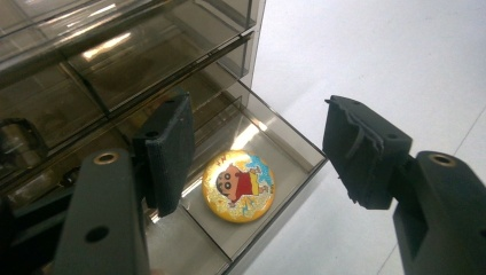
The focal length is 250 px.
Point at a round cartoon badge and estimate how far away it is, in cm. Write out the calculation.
Position in the image: (238, 181)
Edges: (238, 150), (238, 221)
Apparent size = 221 - 150 = 71 px
Physical size ≈ 4.1 cm
Distance from the camera = focal length · physical size / apparent size = 250 · 4.1 / 71 = 14.4 cm
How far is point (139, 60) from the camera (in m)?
0.083
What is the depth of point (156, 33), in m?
0.082
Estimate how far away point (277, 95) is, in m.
0.191
